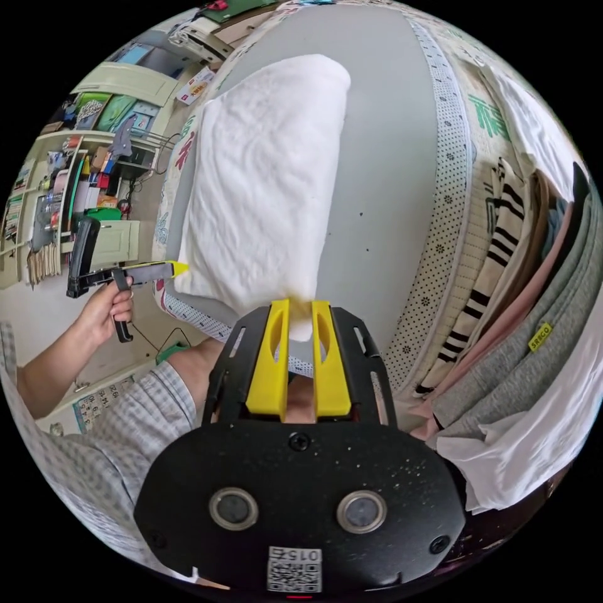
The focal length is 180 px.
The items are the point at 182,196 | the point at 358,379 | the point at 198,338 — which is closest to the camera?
the point at 358,379

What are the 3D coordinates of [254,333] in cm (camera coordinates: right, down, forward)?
(-2.6, 1.4, 9.0)

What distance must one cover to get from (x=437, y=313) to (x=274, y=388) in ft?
0.584

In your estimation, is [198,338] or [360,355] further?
[198,338]

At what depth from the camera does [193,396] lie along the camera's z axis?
29.9 centimetres

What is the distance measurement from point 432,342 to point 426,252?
0.328 ft

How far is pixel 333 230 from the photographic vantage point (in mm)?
173

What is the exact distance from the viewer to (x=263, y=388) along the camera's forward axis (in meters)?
0.066

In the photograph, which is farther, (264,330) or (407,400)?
(407,400)

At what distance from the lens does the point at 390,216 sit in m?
0.150

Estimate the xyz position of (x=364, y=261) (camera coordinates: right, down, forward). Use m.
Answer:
(0.061, -0.045, 0.169)

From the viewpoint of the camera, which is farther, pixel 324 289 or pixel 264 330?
pixel 324 289

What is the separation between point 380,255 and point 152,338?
197.7 cm

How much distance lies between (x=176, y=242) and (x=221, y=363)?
290 millimetres

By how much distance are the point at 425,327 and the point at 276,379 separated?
0.552 ft

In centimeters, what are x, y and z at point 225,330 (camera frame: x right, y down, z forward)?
(-12.1, 3.7, 26.2)

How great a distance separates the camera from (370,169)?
14.4cm

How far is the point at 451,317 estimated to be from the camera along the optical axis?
0.517 feet

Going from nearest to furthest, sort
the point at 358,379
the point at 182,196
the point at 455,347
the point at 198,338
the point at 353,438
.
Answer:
the point at 353,438, the point at 358,379, the point at 455,347, the point at 182,196, the point at 198,338

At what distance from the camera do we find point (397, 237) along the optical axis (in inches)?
6.00

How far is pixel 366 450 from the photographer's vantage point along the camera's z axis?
1.63 inches

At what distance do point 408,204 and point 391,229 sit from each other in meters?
0.033

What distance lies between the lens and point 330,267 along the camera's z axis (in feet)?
0.598
